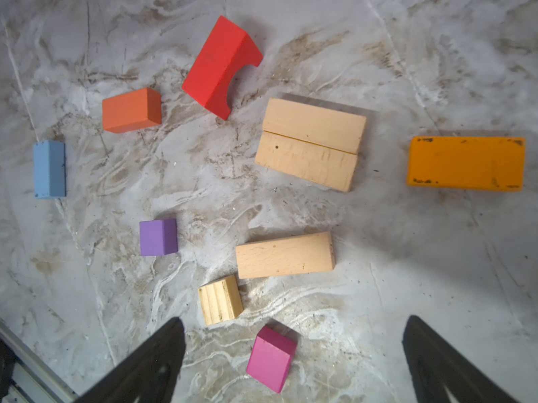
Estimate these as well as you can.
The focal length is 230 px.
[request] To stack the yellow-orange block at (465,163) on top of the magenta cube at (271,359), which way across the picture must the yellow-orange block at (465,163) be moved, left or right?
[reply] left
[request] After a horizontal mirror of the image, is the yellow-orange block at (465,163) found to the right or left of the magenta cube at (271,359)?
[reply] left
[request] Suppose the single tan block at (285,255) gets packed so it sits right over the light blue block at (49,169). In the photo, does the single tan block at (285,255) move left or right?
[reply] left
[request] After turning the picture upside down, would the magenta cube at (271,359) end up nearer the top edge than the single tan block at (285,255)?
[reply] yes
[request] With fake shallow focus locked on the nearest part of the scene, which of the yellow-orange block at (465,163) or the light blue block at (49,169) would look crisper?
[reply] the yellow-orange block
